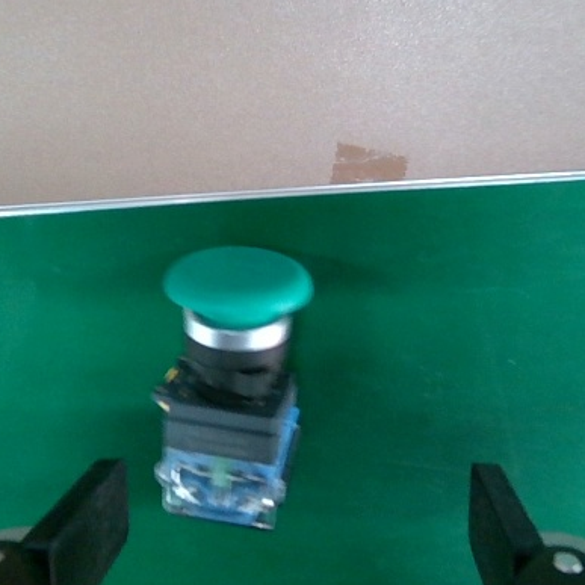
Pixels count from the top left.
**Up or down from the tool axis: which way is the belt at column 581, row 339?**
Up

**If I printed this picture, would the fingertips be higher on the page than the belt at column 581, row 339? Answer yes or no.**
No

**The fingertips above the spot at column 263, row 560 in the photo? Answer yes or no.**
Yes

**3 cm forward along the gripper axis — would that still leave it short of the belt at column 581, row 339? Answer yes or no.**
no

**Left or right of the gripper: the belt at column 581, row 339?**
Right!

